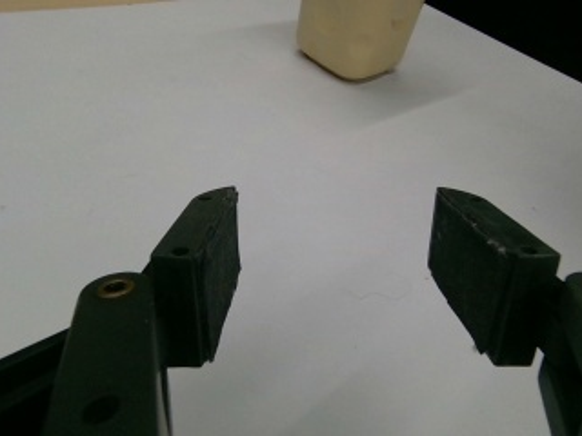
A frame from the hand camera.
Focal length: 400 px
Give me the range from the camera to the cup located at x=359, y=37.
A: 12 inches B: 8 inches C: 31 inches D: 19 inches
A
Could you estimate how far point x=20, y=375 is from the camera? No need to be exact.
3 inches
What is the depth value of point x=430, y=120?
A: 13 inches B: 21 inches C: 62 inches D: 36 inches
A
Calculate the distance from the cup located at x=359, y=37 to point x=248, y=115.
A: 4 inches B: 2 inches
A
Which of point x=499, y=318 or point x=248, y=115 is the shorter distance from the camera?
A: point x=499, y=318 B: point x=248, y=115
A
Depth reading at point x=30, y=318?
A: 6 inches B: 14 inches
A
